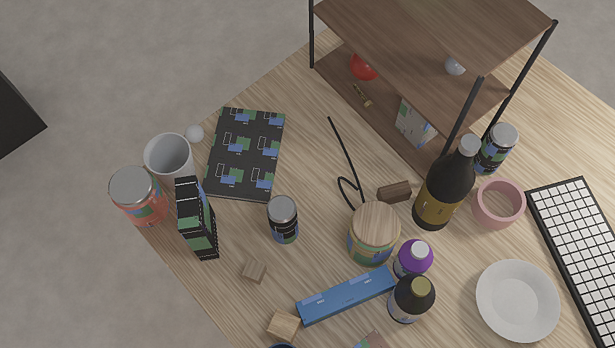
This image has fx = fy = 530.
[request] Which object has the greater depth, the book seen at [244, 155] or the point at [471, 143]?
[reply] book seen at [244, 155]
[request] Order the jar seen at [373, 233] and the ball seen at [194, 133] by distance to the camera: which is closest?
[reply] jar
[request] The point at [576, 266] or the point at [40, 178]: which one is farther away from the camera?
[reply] point at [40, 178]
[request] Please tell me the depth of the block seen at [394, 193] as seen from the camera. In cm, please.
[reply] 102.4
